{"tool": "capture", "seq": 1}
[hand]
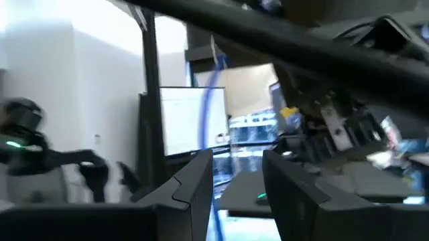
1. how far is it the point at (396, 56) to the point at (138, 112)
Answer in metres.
3.49m
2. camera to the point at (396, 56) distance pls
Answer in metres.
0.18m
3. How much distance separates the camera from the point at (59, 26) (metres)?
2.55m
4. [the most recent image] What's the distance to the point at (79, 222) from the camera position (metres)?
0.03m
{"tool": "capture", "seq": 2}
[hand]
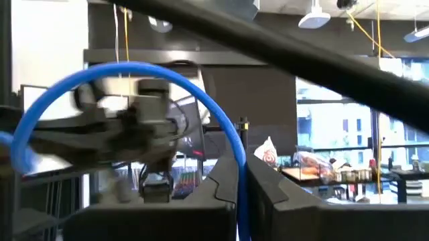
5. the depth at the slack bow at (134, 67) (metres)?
0.10m
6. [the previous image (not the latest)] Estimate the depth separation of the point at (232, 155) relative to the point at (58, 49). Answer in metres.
0.87m
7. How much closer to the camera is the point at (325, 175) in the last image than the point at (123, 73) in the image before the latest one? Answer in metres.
1.12m
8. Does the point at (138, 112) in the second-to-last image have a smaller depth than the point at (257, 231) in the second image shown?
no
